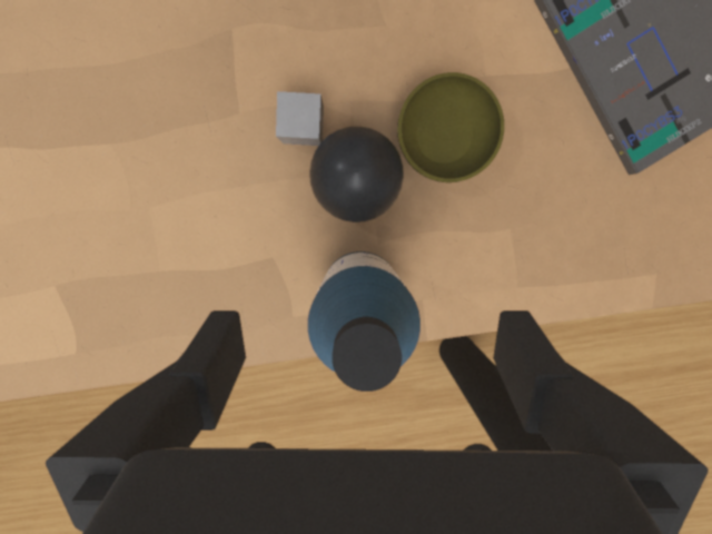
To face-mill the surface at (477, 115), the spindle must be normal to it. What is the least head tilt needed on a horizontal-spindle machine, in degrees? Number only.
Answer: 51
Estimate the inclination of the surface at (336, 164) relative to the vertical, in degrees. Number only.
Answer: 66
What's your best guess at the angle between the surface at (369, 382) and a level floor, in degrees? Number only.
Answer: 0
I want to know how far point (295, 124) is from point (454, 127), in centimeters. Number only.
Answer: 13
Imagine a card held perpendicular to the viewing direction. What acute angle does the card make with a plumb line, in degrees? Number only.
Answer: 83
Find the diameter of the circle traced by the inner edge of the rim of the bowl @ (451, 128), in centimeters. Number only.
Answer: 7
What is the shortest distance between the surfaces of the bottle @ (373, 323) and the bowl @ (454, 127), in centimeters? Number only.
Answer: 7
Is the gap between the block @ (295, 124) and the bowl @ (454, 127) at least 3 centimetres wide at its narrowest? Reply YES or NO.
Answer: YES
